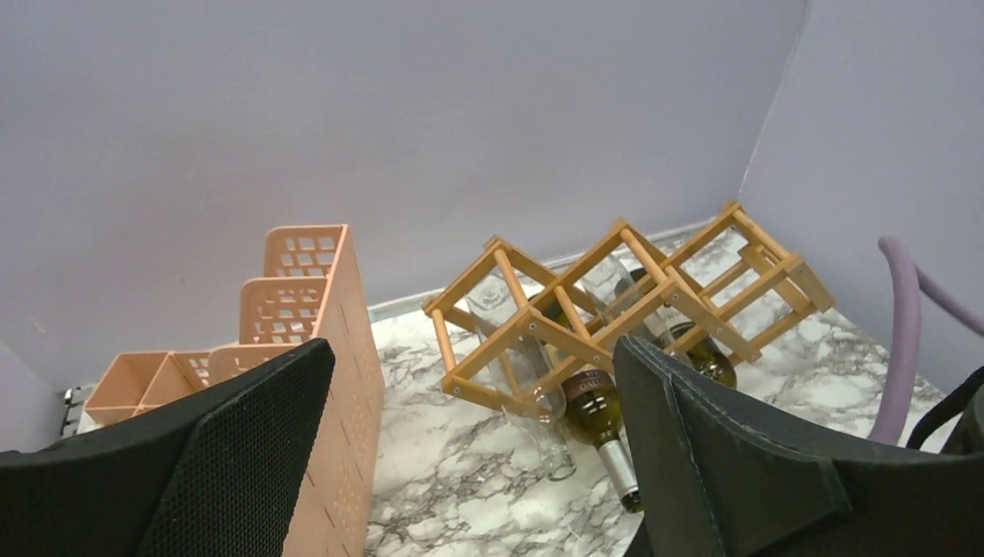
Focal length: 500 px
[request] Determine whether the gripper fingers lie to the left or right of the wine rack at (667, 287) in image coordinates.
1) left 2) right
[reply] 1
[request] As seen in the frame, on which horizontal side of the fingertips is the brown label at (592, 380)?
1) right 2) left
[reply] 1
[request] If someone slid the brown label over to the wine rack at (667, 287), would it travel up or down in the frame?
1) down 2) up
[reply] 2
